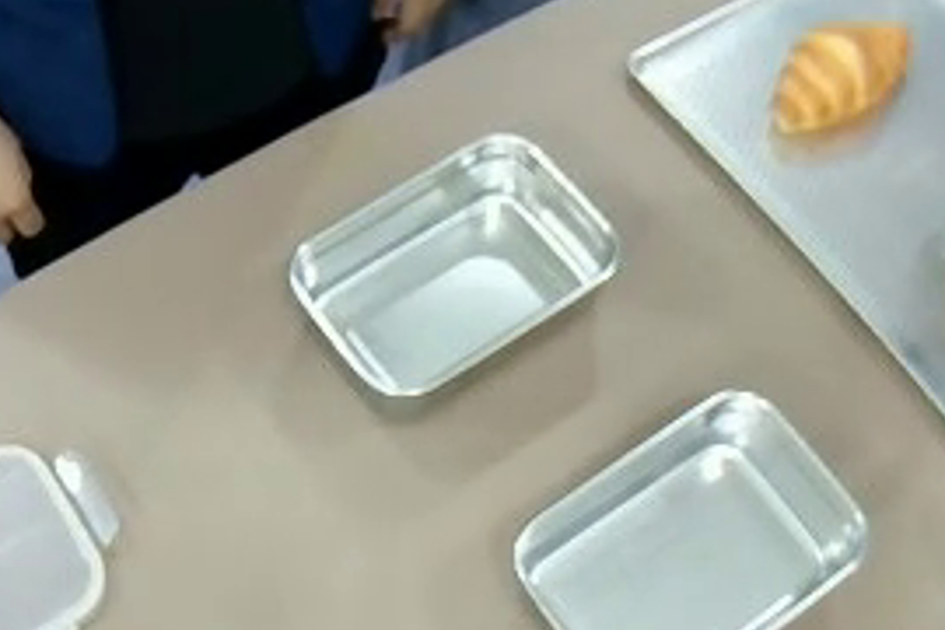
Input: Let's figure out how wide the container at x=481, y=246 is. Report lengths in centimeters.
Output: ~12.2 cm
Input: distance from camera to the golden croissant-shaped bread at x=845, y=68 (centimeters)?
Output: ~80.4 cm
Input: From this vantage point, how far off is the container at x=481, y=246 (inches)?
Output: ~32.4 in
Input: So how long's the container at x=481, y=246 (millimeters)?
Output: ~181 mm
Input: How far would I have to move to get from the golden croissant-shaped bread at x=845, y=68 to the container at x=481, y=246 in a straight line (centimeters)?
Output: ~29.7 cm
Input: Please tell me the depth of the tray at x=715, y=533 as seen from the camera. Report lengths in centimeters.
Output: ~73.0 cm
